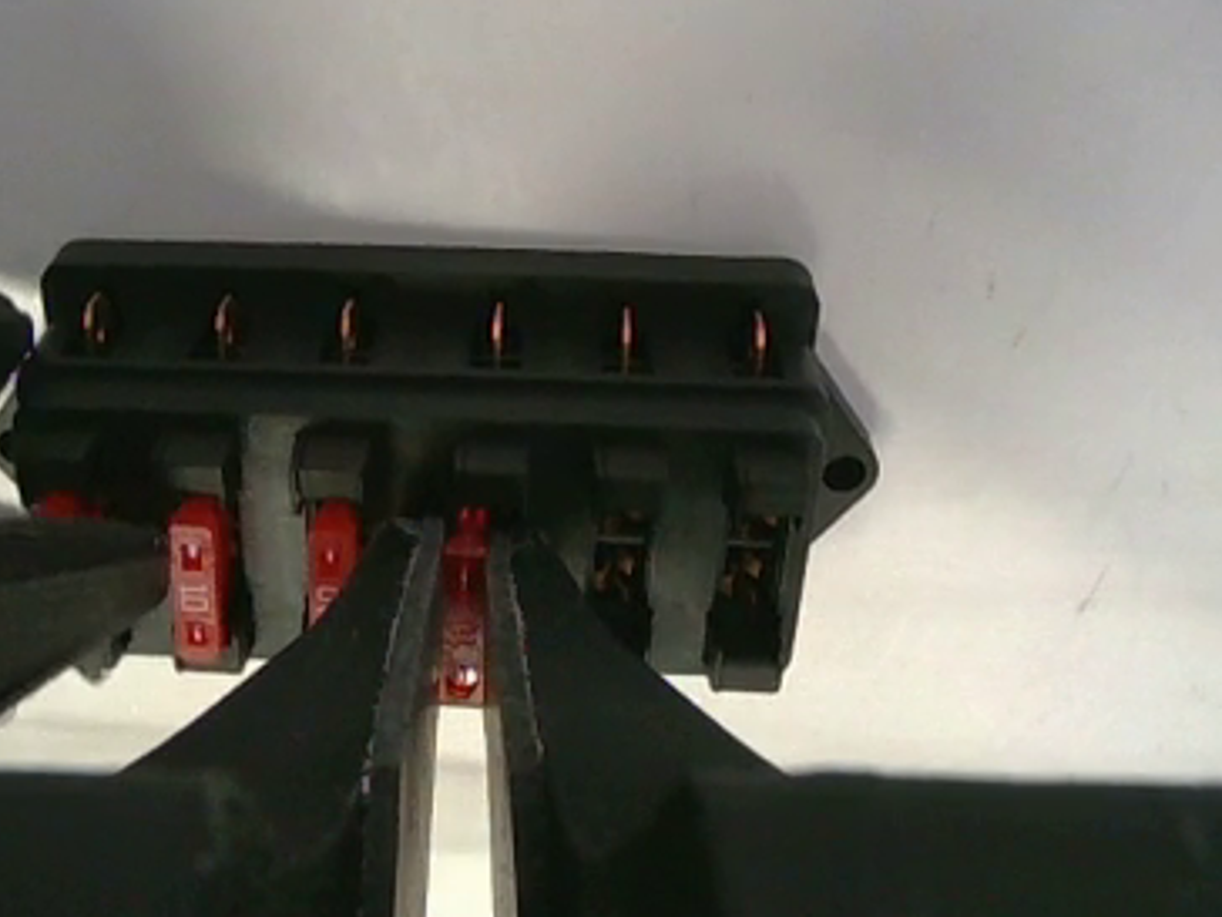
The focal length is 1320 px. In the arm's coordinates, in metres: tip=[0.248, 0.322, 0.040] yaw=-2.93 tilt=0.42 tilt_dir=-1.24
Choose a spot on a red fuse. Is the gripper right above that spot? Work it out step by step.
Red fuse: pixel (203, 559)
Going straight down, the gripper lands at: (436, 551)
Offset right in the picture ≈ -0.027 m
Offset up in the picture ≈ -0.001 m
Picture right, in the arm's axes = (cos(yaw), sin(yaw)) = (cos(-2.93), sin(-2.93)) = (-0.978, -0.210)
Picture up, in the arm's axes = (-sin(yaw), cos(yaw)) = (0.210, -0.978)
Move = offset right × picture right + offset up × picture up = -0.027 × (-0.978, -0.210) + (-0.001) × (0.210, -0.978) = (0.026, 0.007) m
Goal = tip + move = (0.248, 0.322) + (0.026, 0.007) = (0.274, 0.329) m
Distance to move = √(0.026² + 0.007²) = 0.027 m
Lined up (within 0.02 m)? 0.027 ≥ 0.02, so no
